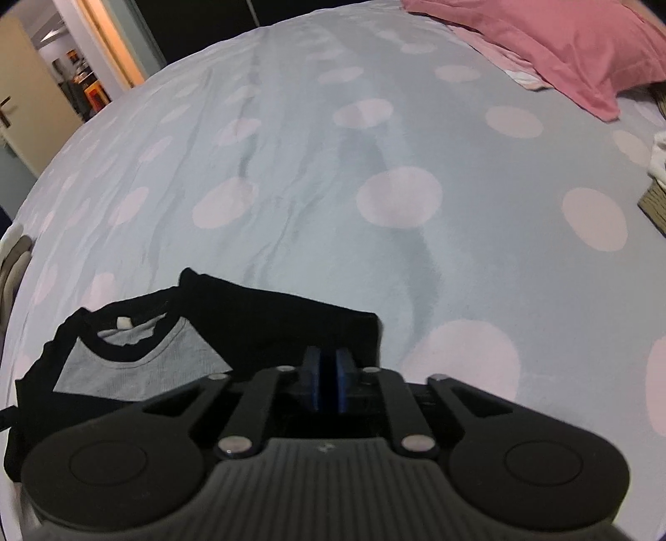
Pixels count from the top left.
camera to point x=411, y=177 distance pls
~264 mm.

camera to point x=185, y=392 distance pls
~78 mm.

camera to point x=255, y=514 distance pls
~38 mm.

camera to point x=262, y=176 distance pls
~315 mm.

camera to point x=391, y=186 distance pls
~262 mm.

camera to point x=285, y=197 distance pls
~286 mm.

